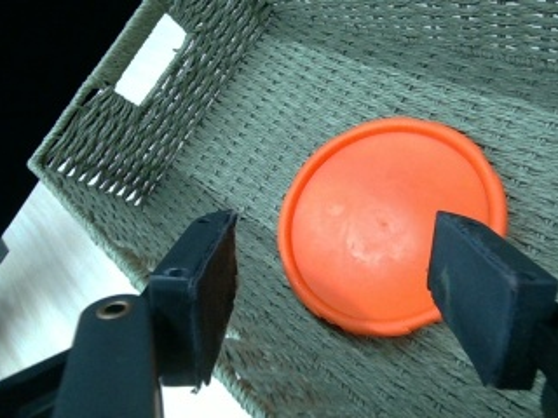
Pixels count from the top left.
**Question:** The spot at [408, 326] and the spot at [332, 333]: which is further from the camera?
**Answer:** the spot at [332, 333]

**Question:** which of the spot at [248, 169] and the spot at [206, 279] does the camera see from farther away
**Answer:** the spot at [248, 169]

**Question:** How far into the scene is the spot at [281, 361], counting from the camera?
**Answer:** 21.6 cm

